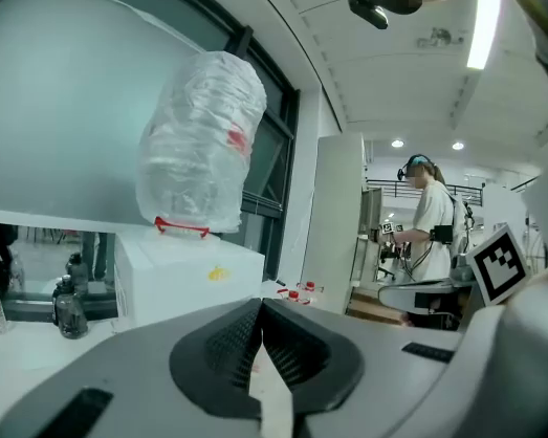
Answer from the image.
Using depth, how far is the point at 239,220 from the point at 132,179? 70.4 centimetres
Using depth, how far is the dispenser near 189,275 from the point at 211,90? 35.5 centimetres
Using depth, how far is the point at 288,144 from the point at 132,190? 145.1 centimetres
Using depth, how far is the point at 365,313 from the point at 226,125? 215.5 centimetres
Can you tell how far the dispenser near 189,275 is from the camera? 22.0 centimetres
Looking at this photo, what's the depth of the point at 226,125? 28.6 centimetres
